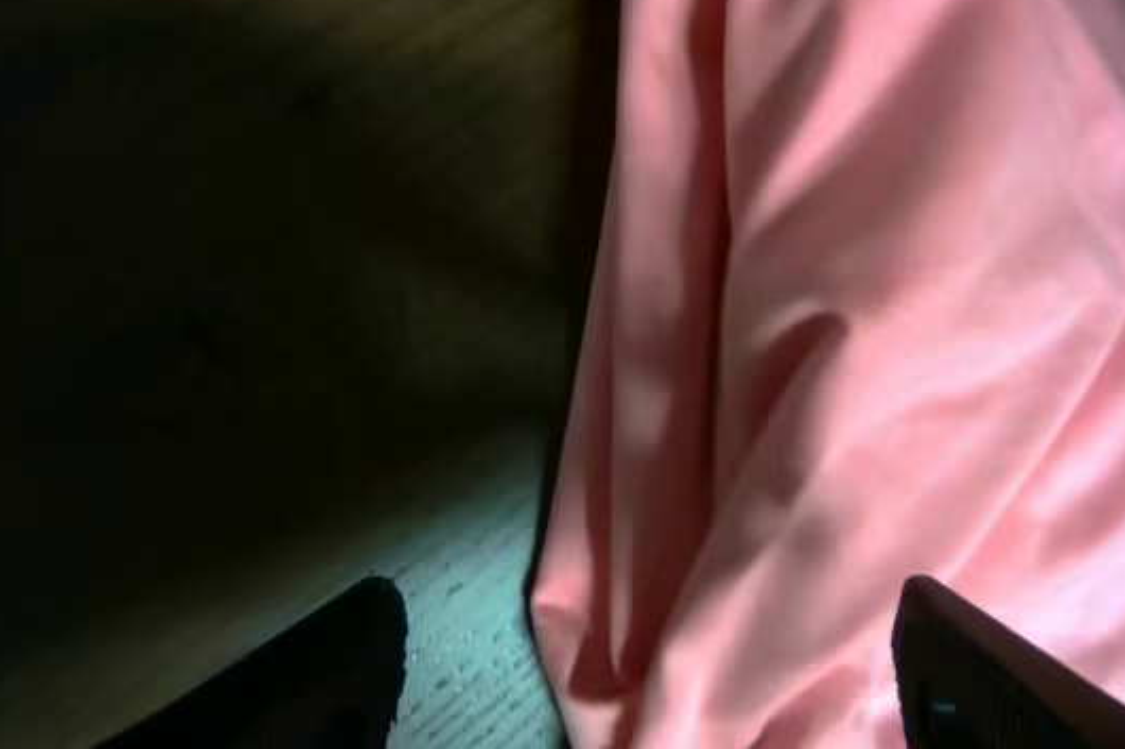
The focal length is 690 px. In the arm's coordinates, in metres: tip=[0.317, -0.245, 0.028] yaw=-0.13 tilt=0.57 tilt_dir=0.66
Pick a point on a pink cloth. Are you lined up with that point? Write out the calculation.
Pink cloth: at (926, 357)
Going straight down, the gripper lands at: (555, 541)
Gap right in the image: about 0.053 m
Gap up in the image: about 0.035 m
Image right, in the arm's axes = (cos(yaw), sin(yaw)) = (cos(-0.13), sin(-0.13)) = (0.992, -0.130)
Image up, in the arm's axes = (-sin(yaw), cos(yaw)) = (0.130, 0.992)
Move = gap right * image right + gap up * image up = 0.053 * (0.992, -0.130) + 0.035 * (0.130, 0.992) = (0.057, 0.028) m
Target = tip + move = (0.317, -0.245) + (0.057, 0.028) = (0.374, -0.217) m
Distance to move = sqrt(0.057^2 + 0.028^2) = 0.064 m
Lined up (within 0.02 m)? 0.064 >= 0.02, so no
